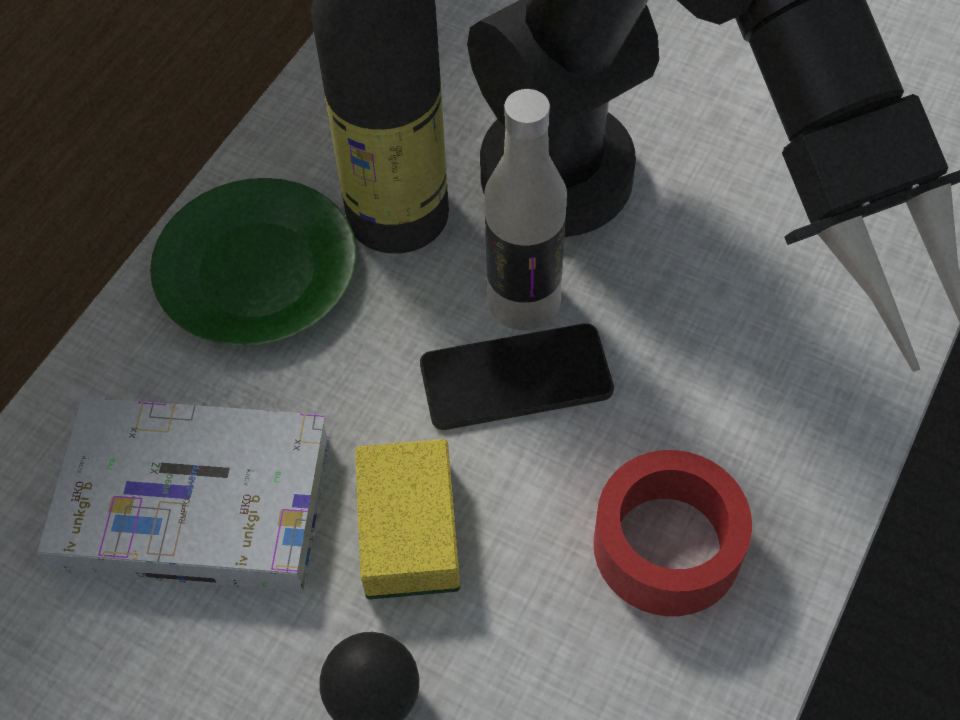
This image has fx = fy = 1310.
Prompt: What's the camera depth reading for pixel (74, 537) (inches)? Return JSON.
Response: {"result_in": 36.8}

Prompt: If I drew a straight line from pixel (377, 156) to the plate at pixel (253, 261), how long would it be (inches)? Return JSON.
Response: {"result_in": 6.5}

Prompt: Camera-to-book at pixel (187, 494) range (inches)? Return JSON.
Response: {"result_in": 37.4}

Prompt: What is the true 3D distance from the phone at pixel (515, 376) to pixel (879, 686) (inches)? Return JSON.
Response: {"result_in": 40.1}

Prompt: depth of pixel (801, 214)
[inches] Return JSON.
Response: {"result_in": 43.9}

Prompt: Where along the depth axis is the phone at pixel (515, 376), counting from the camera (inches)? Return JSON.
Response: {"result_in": 40.4}

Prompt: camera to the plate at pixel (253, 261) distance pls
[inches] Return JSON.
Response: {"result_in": 43.1}

